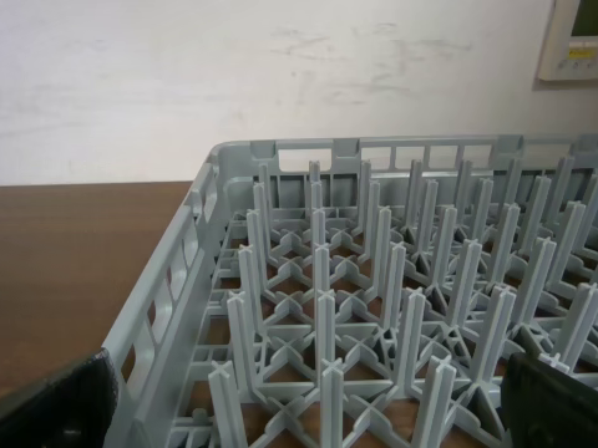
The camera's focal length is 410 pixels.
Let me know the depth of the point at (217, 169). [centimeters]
44.2 cm
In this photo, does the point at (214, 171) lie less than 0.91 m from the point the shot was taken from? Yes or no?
yes
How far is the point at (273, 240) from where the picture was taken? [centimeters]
45.4 cm
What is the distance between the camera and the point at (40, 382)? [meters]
0.074 m
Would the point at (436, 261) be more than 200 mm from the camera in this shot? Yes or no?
yes
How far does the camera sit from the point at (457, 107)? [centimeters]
58.5 cm
